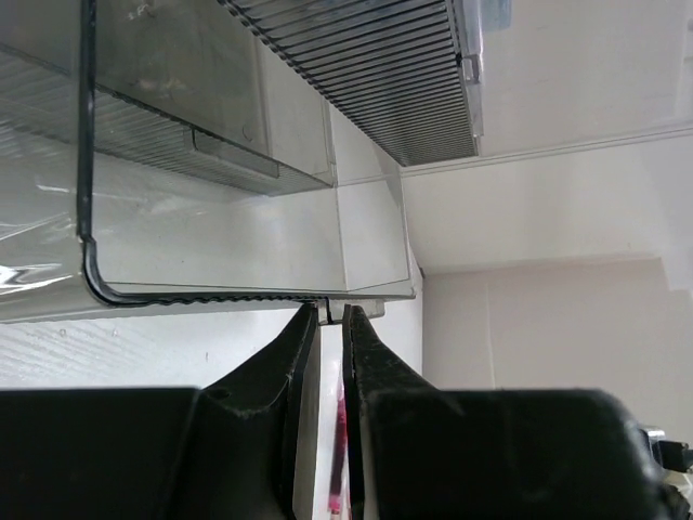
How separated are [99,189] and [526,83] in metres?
0.561

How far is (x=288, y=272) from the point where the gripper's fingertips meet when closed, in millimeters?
200

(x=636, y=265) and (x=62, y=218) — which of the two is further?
(x=636, y=265)

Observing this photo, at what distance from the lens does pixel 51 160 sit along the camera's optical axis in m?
0.160

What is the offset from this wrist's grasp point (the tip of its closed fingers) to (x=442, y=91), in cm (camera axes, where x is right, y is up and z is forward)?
(4.0, 8.1, 0.7)

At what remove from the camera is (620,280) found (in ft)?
2.969

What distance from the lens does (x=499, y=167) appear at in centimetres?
70.5

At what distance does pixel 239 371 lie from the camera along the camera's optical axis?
0.286 ft

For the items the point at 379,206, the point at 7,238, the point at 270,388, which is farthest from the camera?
the point at 379,206

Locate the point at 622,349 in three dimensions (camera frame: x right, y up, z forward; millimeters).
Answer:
(548, -167, 844)

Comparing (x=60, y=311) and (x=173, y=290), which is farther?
(x=173, y=290)

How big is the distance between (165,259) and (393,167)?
15.4cm

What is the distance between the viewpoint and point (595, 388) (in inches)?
32.58

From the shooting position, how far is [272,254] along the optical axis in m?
0.323

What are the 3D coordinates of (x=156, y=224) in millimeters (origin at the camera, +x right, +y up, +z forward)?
(-97, 21, 212)

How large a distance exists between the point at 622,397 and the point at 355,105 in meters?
0.881

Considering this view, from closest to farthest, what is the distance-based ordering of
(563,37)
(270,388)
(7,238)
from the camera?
(270,388) → (7,238) → (563,37)

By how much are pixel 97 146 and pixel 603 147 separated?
69.8cm

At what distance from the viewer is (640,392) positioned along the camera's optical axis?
798 millimetres

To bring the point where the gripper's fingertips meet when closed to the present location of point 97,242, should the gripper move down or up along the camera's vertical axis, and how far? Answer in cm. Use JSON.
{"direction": "up", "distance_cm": 2.7}

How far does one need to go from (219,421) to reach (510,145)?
706 millimetres

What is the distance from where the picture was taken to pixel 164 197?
0.218 m

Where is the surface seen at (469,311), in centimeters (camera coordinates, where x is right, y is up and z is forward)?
(28.2, -10.6, 99.8)

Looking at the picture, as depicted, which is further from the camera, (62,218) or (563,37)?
(563,37)

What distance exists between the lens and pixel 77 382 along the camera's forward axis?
16.7 centimetres

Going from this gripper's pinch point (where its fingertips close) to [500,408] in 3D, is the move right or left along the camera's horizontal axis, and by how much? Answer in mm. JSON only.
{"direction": "right", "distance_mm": 18}

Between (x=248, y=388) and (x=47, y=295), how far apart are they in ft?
0.405
